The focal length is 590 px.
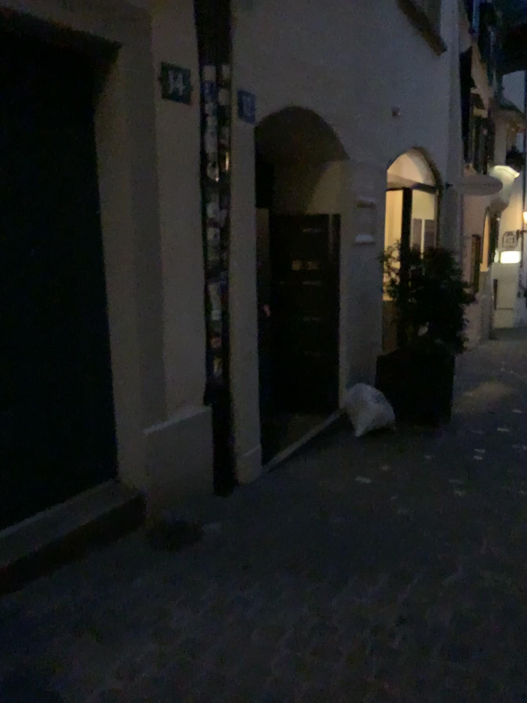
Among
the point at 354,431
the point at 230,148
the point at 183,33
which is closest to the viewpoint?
the point at 183,33

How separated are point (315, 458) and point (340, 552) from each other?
148 cm

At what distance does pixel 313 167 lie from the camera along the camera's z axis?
4.88 meters

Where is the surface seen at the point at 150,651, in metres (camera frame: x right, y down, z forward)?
(-0.37, 1.03, 1.98)

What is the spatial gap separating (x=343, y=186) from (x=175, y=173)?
2308 millimetres

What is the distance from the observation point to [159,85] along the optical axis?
8.93ft

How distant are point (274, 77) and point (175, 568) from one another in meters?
2.82

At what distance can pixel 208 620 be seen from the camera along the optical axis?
7.05 feet

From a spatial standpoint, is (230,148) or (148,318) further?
(230,148)

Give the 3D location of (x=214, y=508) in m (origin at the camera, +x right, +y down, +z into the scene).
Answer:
(-0.26, 0.89, 3.17)

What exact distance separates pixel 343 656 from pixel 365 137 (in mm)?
4077

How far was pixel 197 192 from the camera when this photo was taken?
118 inches

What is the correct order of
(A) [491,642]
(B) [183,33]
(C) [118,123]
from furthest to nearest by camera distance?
1. (B) [183,33]
2. (C) [118,123]
3. (A) [491,642]

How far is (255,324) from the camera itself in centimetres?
358

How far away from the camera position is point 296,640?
206 centimetres

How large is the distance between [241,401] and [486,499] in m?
1.58

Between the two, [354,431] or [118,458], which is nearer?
[118,458]

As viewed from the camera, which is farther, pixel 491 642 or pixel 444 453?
pixel 444 453

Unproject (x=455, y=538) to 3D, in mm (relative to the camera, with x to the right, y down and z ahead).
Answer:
(978, 983, 2971)

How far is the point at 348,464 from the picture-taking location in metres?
4.11

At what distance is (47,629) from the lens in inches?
81.1

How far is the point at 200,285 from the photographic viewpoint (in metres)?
3.11

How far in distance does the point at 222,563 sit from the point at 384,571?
2.33ft
